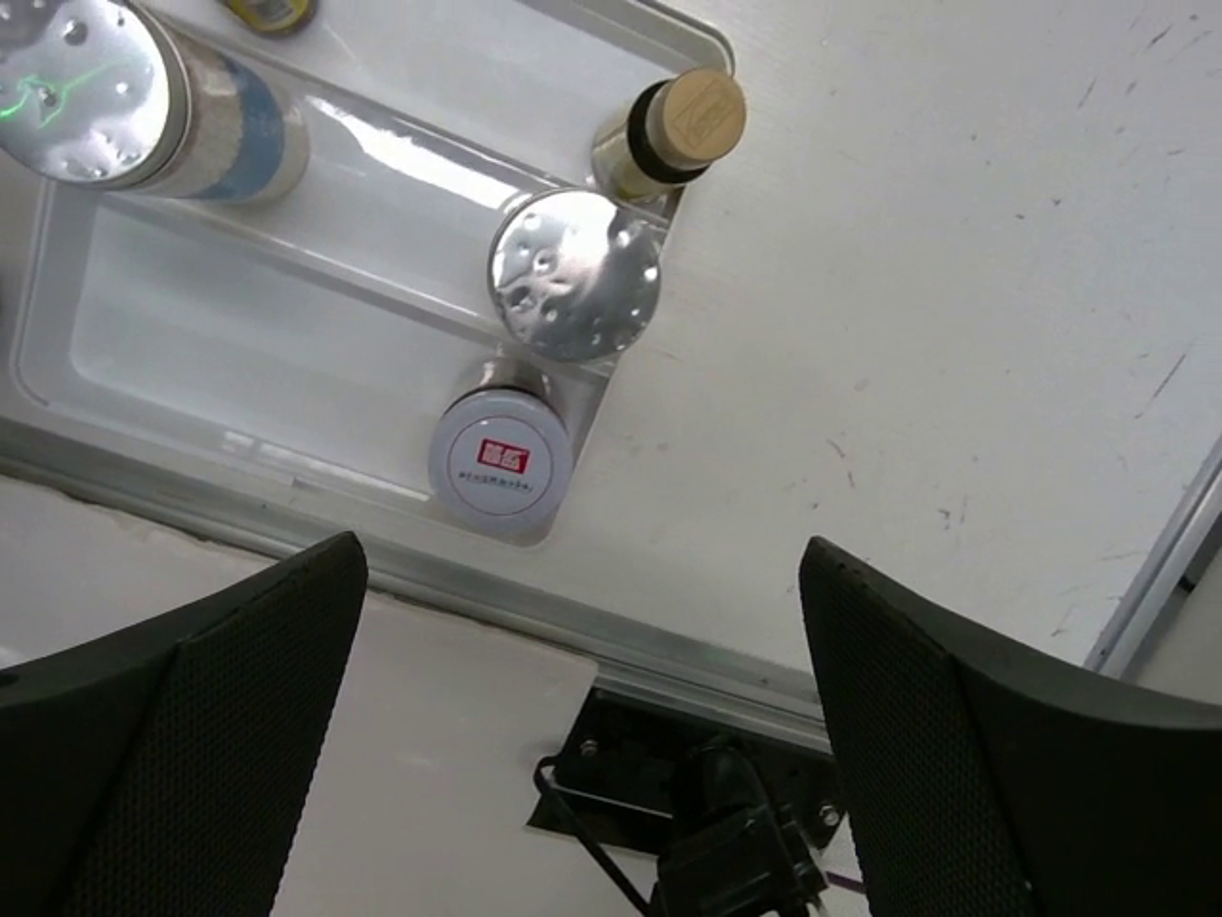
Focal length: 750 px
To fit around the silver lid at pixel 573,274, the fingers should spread 5.6cm.
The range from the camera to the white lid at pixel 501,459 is 31.7cm.
